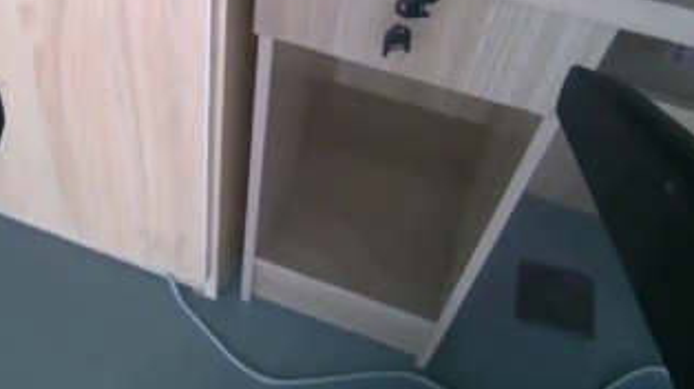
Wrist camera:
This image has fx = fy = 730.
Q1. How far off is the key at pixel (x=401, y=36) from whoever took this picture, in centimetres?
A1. It's roughly 61.2 cm from the lens.

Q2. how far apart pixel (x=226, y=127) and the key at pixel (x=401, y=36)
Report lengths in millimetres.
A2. approx 267 mm

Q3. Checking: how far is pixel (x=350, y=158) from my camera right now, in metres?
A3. That's 1.161 m.

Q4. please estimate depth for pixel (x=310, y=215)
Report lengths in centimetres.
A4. I'd say 109.6 cm.

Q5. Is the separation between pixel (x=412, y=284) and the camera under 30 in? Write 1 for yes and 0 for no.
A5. 0

